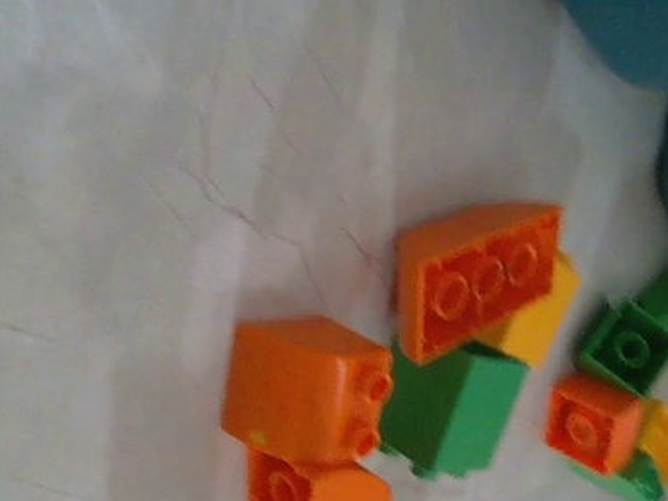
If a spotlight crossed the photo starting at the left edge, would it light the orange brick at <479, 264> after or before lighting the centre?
After.
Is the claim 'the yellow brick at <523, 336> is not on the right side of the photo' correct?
No.
